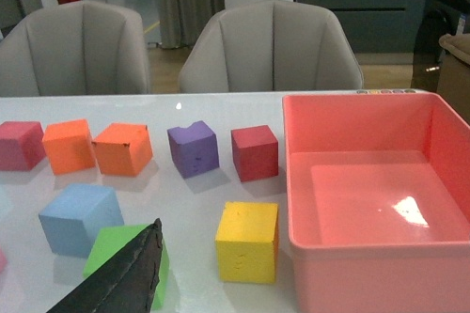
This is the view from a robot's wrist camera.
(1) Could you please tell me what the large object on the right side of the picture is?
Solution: A pink plastic bin
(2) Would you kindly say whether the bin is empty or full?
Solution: It looks empty
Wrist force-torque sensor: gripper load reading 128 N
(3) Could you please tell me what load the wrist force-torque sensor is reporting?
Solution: The wrist force-torque sensor is reporting a load of 128 N.
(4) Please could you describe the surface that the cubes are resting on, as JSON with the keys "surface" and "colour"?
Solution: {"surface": "table", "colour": "white"}
(5) Tell me how wide the yellow cube near (x=247, y=242) is. Give it in centimeters. Tell me briefly.
Solution: 6 cm wide.
